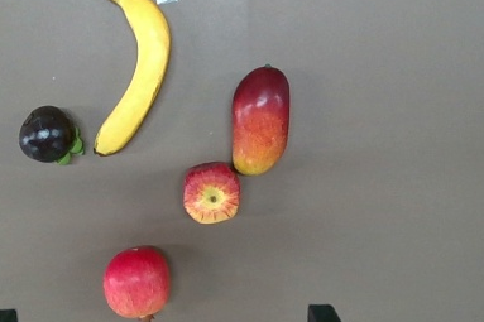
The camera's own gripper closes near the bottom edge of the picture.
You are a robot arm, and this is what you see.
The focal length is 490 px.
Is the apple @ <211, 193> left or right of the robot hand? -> Right
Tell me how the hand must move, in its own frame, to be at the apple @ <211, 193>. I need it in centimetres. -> Right by 2.5 centimetres, down by 3.5 centimetres and forward by 36.3 centimetres
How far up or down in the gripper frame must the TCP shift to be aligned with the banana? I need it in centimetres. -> Up by 15.1 centimetres
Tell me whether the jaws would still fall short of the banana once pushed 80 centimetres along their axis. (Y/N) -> N
